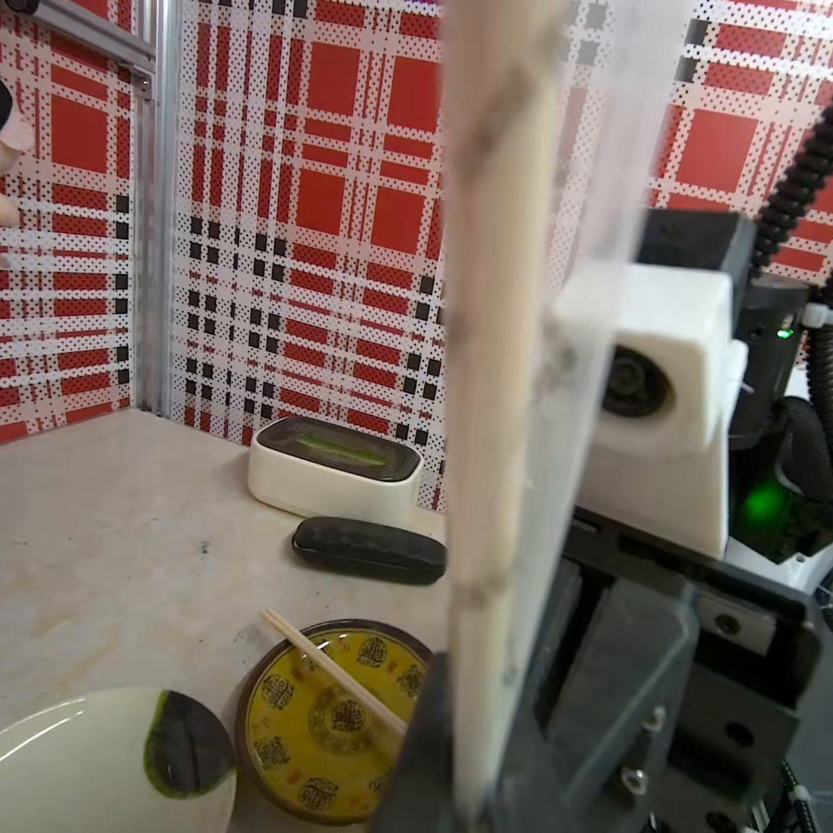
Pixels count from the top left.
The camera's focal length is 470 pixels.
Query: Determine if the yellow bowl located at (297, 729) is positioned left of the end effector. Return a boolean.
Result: True
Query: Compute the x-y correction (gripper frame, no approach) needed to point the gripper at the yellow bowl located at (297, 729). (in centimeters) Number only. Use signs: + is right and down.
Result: [-11.5, 23.5]
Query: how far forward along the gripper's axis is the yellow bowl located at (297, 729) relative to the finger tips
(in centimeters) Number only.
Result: 13.0
